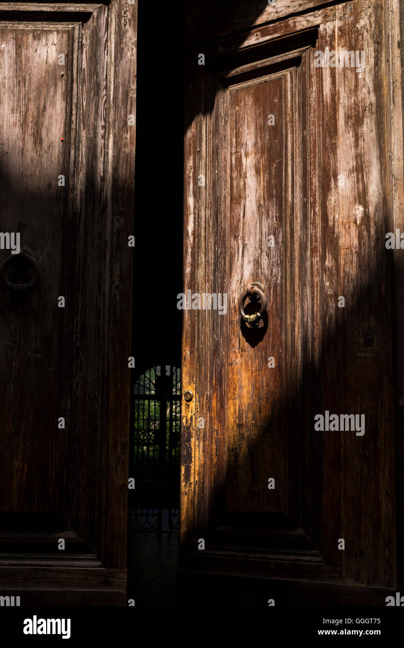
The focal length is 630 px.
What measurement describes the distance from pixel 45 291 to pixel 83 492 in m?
0.75

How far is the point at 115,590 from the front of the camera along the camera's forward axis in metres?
2.19

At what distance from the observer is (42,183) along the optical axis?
2443 mm

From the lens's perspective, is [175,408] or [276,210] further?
[175,408]

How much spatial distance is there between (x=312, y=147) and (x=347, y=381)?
93 cm

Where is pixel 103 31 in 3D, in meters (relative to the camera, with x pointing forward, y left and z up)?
(2.51, 0.39, 1.16)

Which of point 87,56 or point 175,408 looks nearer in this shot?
point 87,56

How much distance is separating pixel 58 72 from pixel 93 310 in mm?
967

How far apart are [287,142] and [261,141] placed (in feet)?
0.42

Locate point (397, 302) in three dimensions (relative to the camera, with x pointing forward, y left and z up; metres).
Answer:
(2.21, -0.68, 0.08)

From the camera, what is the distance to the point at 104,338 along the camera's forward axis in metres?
2.33

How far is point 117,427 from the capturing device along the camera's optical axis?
2.27m

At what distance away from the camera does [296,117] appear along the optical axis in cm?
259

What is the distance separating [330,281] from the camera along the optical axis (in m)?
2.38

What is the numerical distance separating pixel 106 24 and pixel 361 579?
90.1 inches

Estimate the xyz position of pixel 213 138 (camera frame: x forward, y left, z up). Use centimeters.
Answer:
(279, -5, 81)

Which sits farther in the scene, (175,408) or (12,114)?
(175,408)

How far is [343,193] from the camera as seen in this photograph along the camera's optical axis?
2.38m

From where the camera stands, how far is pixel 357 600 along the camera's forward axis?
2164mm

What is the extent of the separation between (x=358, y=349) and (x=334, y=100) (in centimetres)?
98

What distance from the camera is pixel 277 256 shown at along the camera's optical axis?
2.56 m
